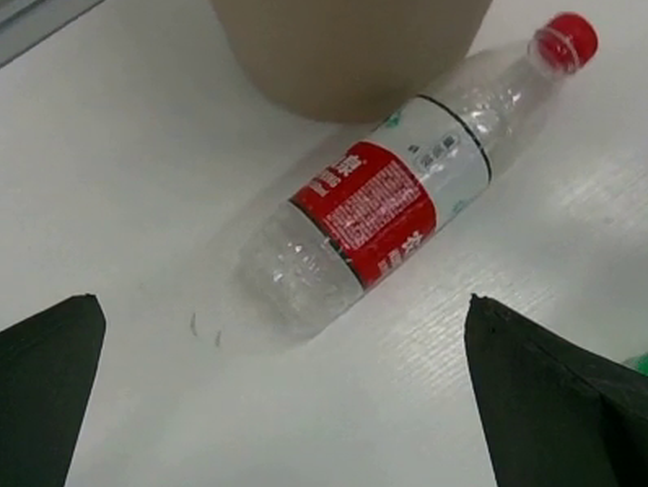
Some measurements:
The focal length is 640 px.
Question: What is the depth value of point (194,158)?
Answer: Roughly 38.5 cm.

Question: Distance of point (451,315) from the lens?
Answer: Roughly 35.5 cm.

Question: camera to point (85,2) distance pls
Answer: Roughly 42.0 cm.

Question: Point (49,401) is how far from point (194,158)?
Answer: Roughly 27.7 cm.

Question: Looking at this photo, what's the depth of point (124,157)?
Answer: Roughly 38.7 cm.

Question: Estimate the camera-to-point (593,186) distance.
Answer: Roughly 37.0 cm.

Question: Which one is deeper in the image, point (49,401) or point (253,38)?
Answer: Point (253,38).

